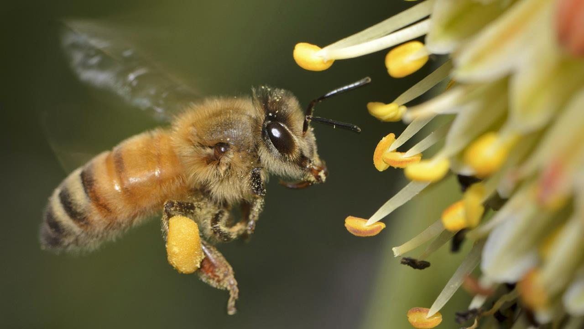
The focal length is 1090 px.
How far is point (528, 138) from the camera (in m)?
0.04
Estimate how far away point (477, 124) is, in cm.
3.7
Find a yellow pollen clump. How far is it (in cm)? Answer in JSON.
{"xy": [184, 245], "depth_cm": 4.8}
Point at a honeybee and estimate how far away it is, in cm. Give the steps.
Pixel: (179, 157)
Edges: (72, 172), (357, 129)
Apparent span = √((357 − 72)² + (172 − 129)²) = 288 px
Physical span ≈ 1.3 cm
Depth = focal length × physical span ÷ apparent span = 1090 × 1.3 ÷ 288 = 4.9 cm
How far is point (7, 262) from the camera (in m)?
0.07
